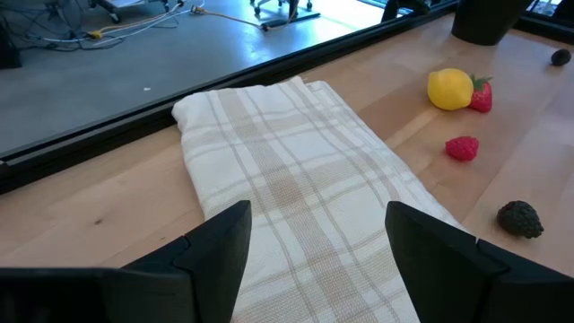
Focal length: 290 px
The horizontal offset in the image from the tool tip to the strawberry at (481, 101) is 210 millimetres to the right.
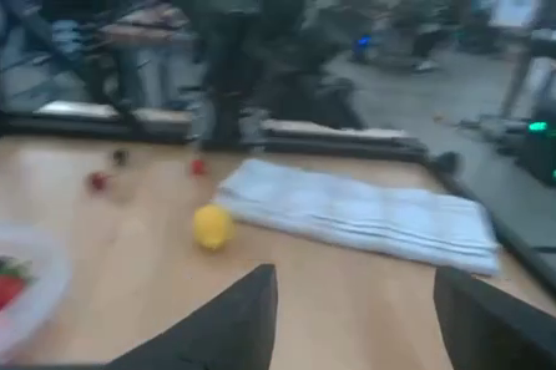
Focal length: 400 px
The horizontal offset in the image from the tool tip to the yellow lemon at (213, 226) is 112 millimetres to the left.
